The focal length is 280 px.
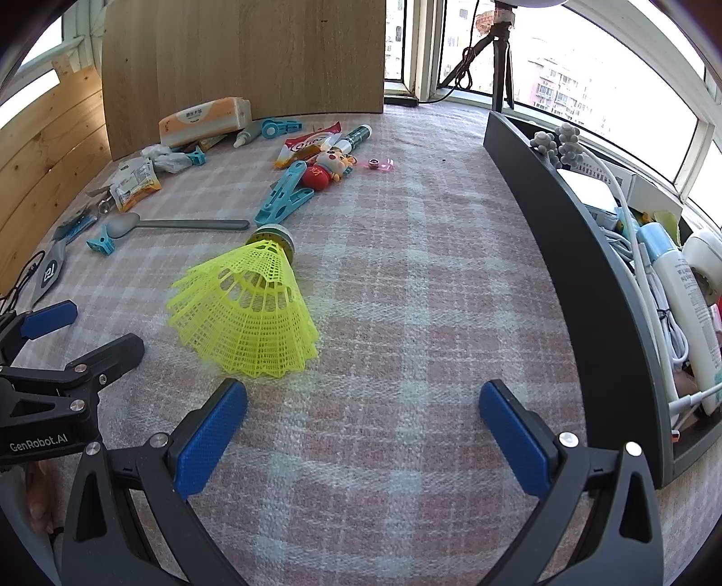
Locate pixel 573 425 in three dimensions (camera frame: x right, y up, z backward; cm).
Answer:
(10.4, -6.2, -9.7)

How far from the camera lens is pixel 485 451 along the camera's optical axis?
0.096m

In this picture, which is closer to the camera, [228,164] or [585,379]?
[585,379]

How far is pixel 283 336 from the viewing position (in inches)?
4.54

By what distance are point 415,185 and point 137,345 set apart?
0.219 m

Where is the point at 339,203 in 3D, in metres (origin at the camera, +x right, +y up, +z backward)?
(-0.016, 0.070, -0.190)

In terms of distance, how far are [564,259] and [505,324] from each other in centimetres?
6.2

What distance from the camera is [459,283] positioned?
0.149m

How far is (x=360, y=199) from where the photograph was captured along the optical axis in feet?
0.634

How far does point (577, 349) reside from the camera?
11.6 centimetres

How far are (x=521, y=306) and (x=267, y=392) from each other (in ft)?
0.454

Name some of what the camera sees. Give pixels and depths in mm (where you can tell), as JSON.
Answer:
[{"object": "yellow shuttlecock", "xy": [253, 311]}, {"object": "dark bin", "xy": [564, 235], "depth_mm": 135}, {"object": "white bottle", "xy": [686, 316]}]

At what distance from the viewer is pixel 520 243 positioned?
0.169 metres

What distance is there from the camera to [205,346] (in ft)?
0.388

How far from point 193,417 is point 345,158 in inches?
8.22

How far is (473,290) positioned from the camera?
0.476 feet

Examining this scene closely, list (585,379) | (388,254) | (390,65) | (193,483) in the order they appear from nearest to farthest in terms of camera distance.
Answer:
(193,483) → (585,379) → (388,254) → (390,65)

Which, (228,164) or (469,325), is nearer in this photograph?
(469,325)
